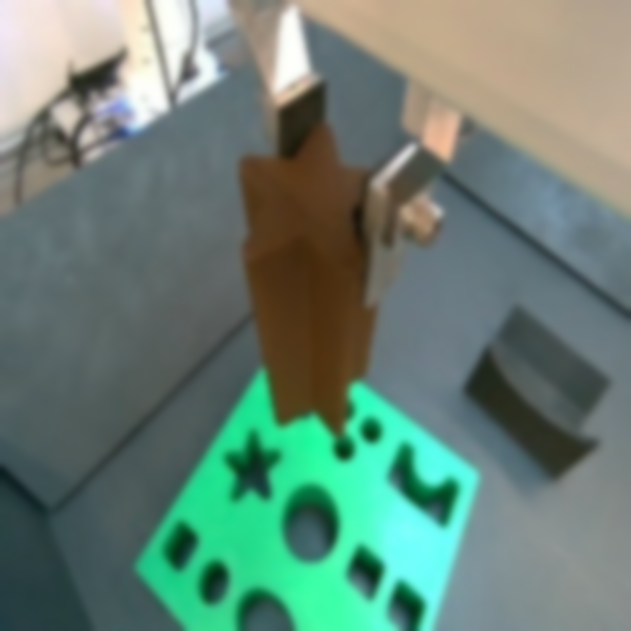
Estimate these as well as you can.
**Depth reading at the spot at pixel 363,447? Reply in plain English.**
Roughly 0.387 m from the viewpoint.

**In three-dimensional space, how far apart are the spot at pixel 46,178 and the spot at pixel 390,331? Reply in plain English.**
Around 0.601 m.

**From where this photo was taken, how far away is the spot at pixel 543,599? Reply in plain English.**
Around 0.371 m.

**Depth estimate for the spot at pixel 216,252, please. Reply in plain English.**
Its depth is about 0.483 m.

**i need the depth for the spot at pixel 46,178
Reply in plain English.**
Roughly 0.648 m from the viewpoint.

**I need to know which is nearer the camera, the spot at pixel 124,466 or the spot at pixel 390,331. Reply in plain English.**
That's the spot at pixel 124,466.

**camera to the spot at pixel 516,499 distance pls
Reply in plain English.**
The camera is 0.414 m from the spot at pixel 516,499.

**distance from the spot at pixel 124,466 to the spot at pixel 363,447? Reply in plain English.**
Around 0.263 m.

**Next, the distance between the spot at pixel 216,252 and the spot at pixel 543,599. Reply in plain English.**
The distance is about 0.449 m.

